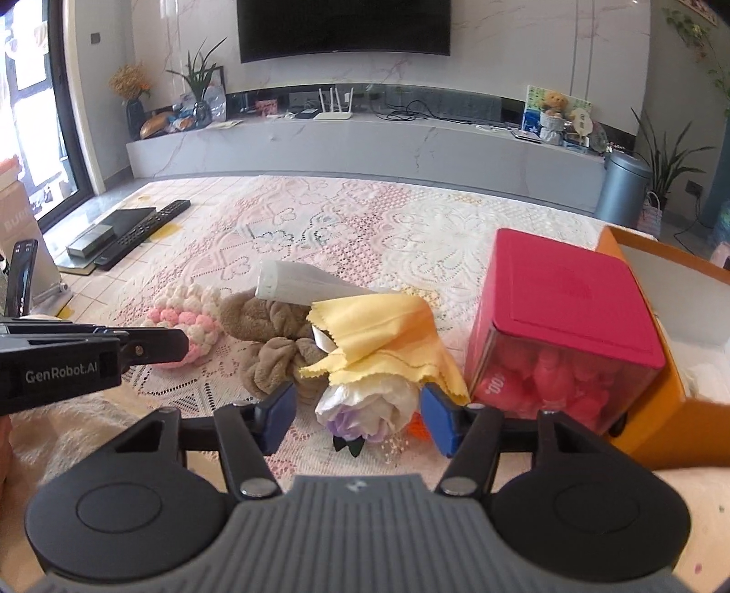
What's the range from the camera to the spot at (160,199)?

That's 0.615 meters.

What depth does the camera see the spot at (442,308) at?

Looks like 0.352 meters.

Let me know the depth of the spot at (119,286).

The depth is 0.393 meters.

Please identify which of the spot at (608,350) and the spot at (504,371) is nearest the camera.

The spot at (608,350) is closer to the camera.

I need to know if the spot at (563,154) is closer than 3 meters to the camera. True or false?

True

Estimate how far from the lens the spot at (377,127) is.

Close to 1.546 meters.

For the log: distance between the spot at (608,350) and the spot at (377,127)?

1.673 meters or so.

